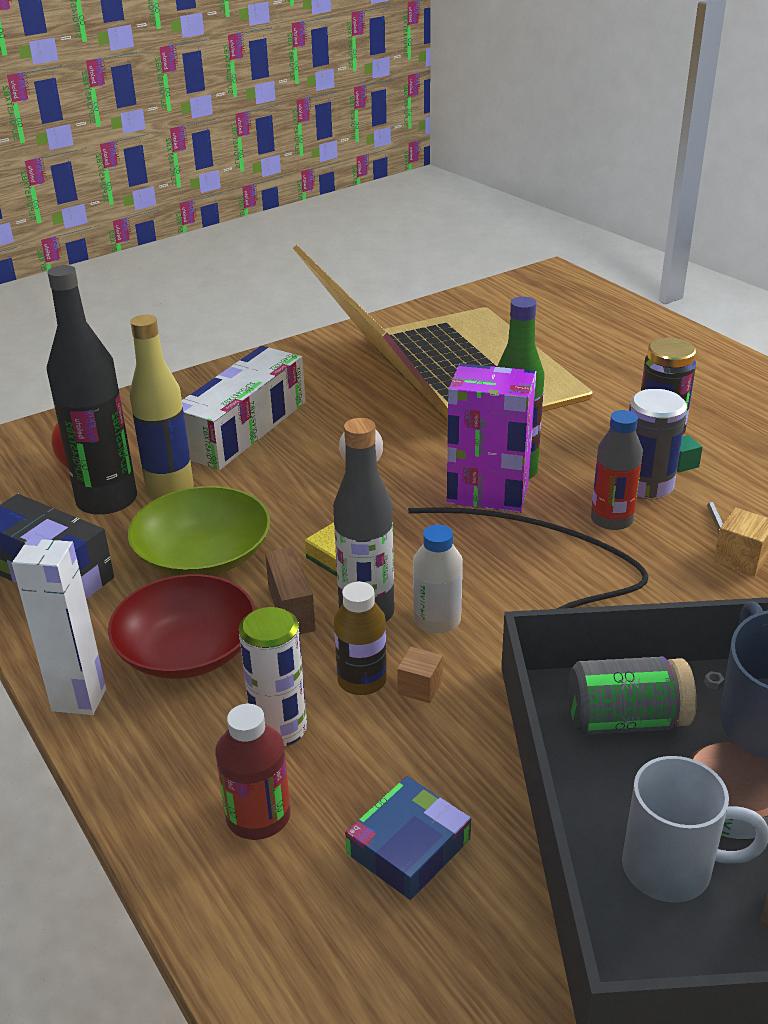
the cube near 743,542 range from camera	1.2 m
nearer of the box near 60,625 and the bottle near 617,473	the box
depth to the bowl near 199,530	1.3 m
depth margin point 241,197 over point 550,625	3.2 m
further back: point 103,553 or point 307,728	point 103,553
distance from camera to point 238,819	0.9 m
